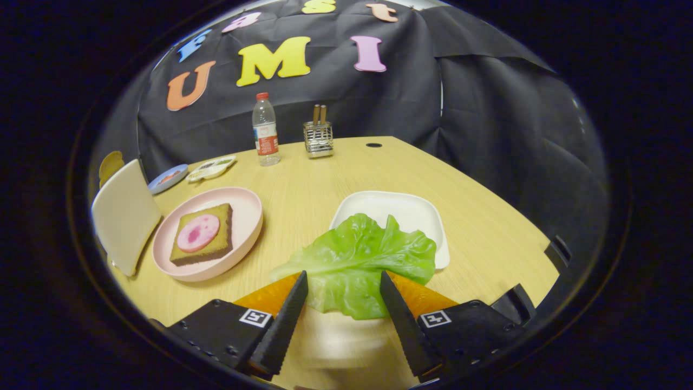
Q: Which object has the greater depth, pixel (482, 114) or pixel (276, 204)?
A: pixel (482, 114)
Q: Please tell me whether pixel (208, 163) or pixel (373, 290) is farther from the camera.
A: pixel (208, 163)
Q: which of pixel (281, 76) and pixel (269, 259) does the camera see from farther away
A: pixel (281, 76)
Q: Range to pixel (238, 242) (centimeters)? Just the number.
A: 17.8
